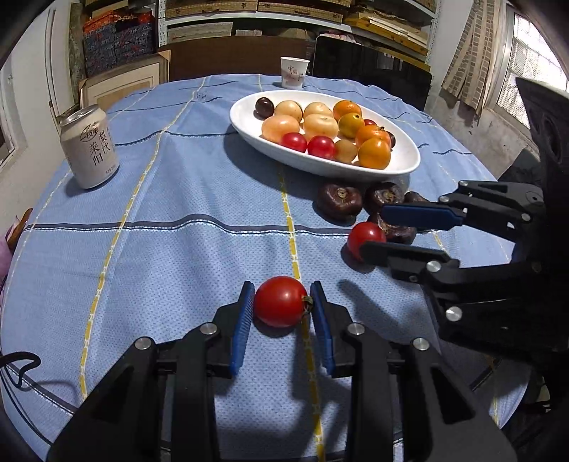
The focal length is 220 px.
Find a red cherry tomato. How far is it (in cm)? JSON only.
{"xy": [281, 301], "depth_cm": 10.8}
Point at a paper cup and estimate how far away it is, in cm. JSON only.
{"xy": [293, 72], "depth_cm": 42.7}
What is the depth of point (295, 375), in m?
0.11
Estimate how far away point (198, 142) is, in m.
0.25
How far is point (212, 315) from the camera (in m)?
0.12
